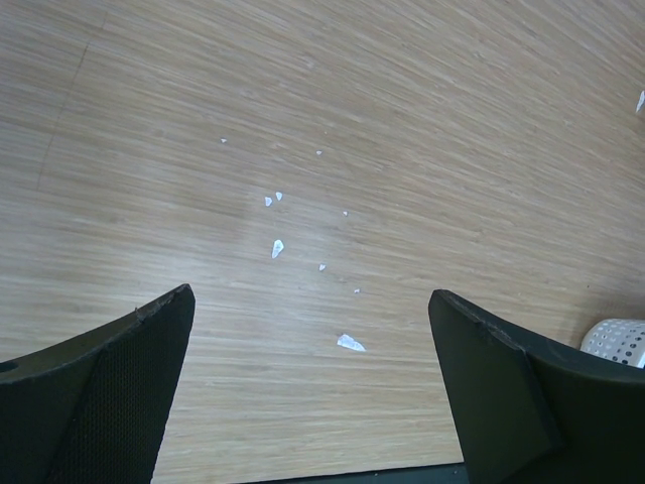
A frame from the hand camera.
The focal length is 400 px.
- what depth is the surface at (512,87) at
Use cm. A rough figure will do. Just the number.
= 42
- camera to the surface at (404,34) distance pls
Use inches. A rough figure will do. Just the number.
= 14
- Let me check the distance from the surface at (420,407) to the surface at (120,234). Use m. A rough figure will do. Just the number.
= 0.36
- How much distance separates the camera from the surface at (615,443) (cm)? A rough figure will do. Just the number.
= 6
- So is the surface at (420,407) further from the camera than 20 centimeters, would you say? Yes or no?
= yes
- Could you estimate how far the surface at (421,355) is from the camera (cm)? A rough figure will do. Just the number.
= 43
